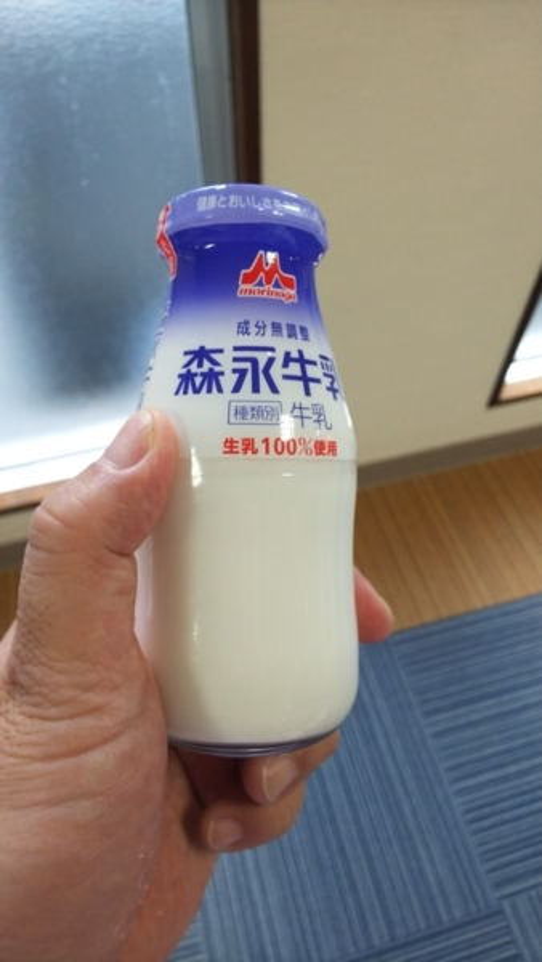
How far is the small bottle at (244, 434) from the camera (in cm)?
15.5
